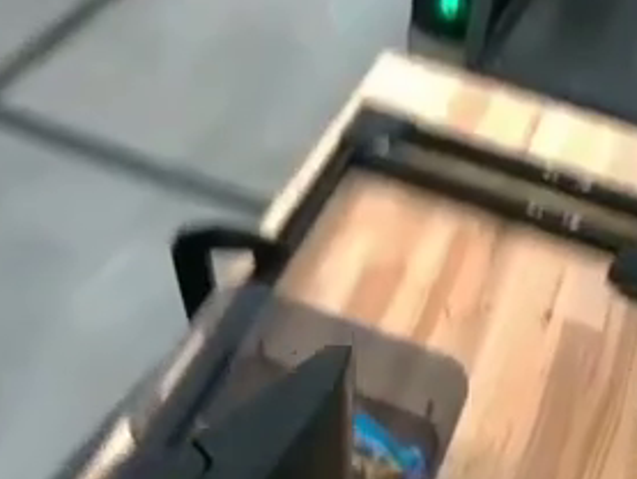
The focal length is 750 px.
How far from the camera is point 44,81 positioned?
226.6cm

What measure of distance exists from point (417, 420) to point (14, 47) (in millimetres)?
2149

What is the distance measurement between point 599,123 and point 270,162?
1.33 meters

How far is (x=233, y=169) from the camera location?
2.02 metres

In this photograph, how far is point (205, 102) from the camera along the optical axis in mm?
2193

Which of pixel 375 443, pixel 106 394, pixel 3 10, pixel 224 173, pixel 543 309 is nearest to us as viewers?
pixel 375 443

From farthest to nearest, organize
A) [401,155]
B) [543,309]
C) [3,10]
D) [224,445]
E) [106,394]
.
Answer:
[3,10] > [106,394] > [401,155] > [543,309] > [224,445]

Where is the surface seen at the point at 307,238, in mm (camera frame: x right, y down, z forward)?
(-7, -1, 685)

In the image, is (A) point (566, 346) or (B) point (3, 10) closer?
(A) point (566, 346)

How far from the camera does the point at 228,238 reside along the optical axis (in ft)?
2.10

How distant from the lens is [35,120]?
2160 mm

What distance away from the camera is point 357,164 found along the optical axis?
0.74 m

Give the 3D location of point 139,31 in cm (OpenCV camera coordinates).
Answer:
(-52.9, -63.1, 240.8)

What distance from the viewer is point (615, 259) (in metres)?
0.66

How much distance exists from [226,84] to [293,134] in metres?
0.29

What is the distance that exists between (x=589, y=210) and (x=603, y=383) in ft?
0.59

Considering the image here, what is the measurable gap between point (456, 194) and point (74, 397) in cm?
115.5

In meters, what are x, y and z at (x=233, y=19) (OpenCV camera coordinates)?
(-0.255, -0.691, 2.448)

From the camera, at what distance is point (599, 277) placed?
647mm

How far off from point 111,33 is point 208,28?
0.28 metres

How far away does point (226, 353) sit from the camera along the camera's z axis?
0.60m

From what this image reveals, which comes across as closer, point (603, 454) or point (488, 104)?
point (603, 454)

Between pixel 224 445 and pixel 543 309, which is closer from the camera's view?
pixel 224 445
